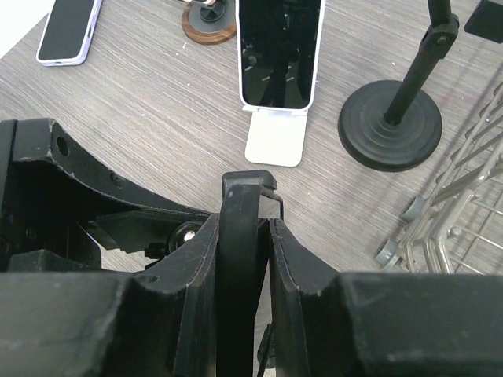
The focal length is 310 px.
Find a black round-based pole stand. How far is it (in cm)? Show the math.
Position in the image: (387, 147)
Edges: (343, 108), (437, 145)
Span in the image = √((437 - 343)² + (145 - 108)²) = 101 px
Real span ≈ 10.8 cm
Distance = focal length × real span / span in the image = 310 × 10.8 / 101 = 33.1 cm
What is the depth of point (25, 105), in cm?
43.5
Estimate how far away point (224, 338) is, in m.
0.094
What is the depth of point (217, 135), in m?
0.380
